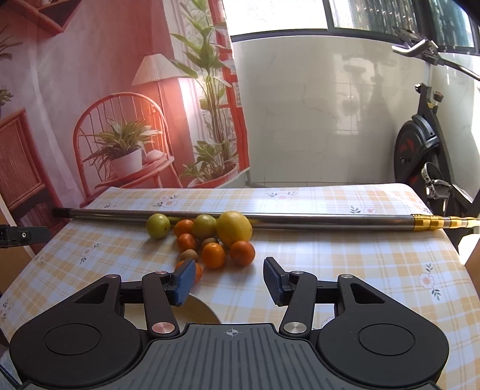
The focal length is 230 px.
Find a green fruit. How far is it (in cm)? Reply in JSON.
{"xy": [157, 224], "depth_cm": 40.0}
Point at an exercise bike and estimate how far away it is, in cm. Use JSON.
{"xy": [419, 171], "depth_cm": 77.9}
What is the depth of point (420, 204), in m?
0.361
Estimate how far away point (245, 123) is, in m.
1.216
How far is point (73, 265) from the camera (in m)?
0.380
